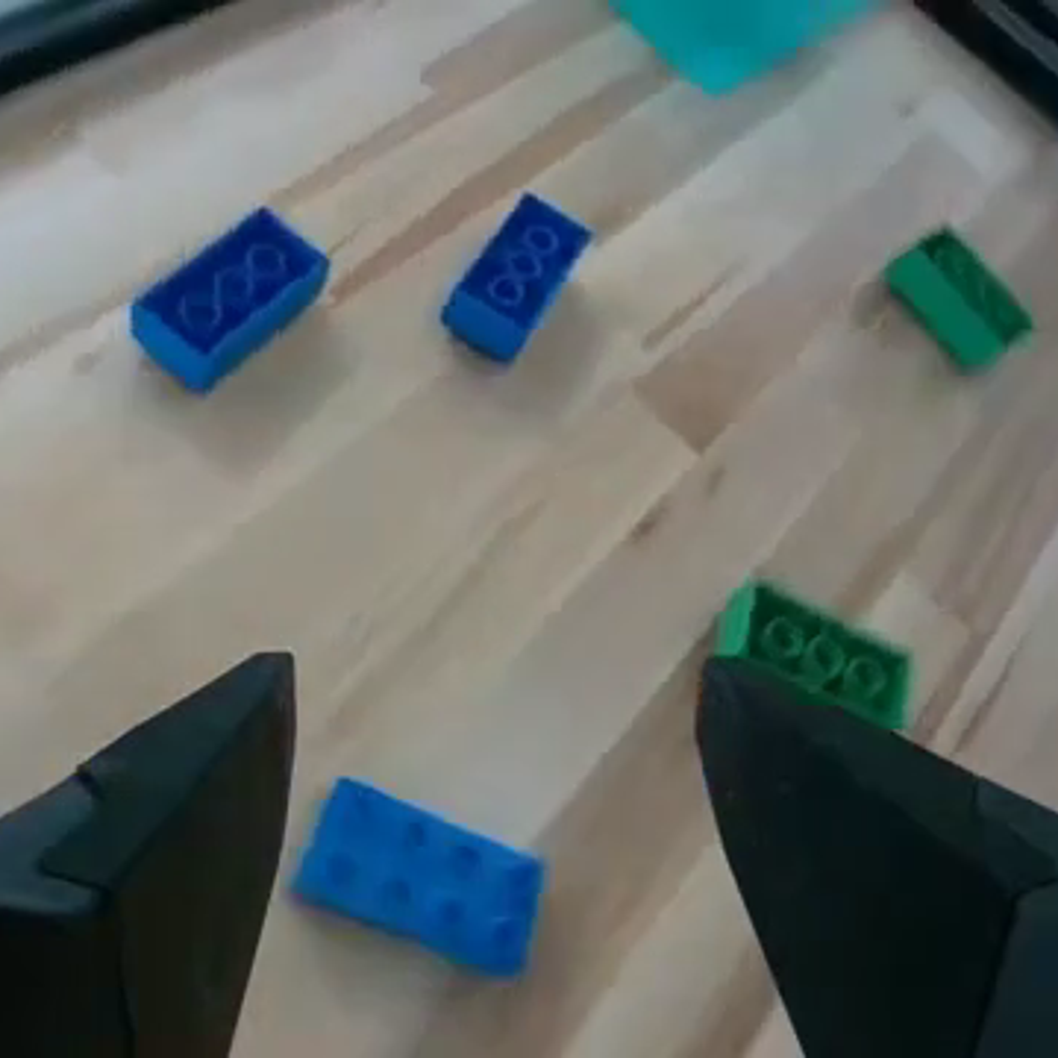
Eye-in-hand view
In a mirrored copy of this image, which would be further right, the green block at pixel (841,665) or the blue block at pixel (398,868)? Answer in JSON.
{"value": "the blue block"}
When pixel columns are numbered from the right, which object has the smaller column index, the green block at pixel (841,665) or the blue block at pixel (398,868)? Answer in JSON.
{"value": "the green block"}
